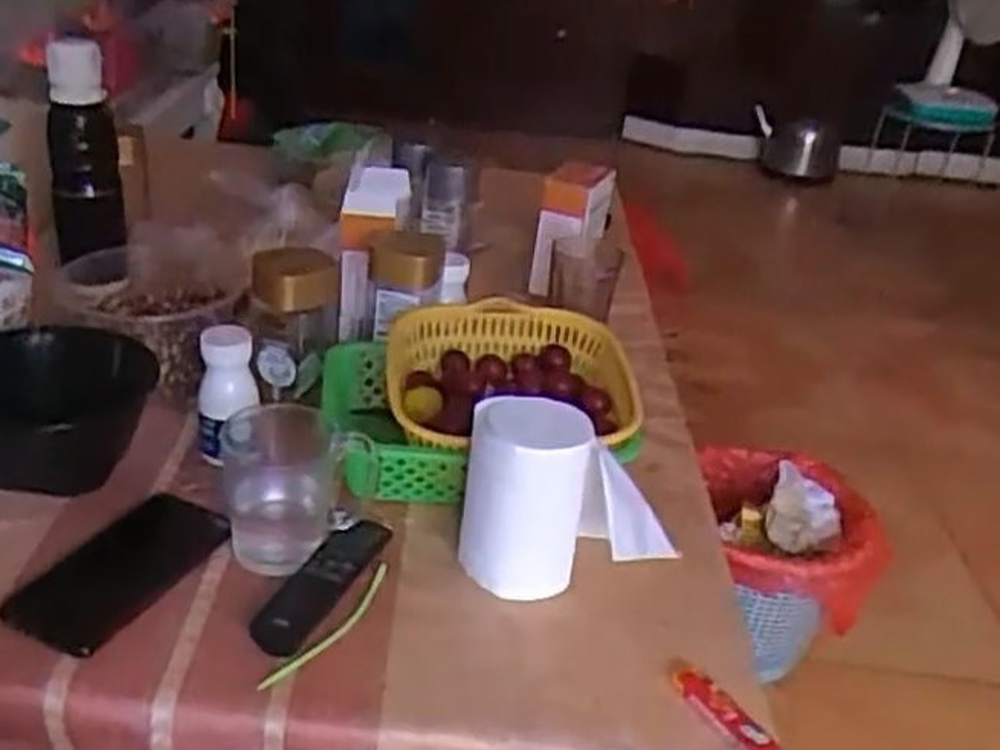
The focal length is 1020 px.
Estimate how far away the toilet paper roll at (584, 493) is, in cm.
72.2
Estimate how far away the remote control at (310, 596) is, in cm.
70.6
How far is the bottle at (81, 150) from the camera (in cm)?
104.6
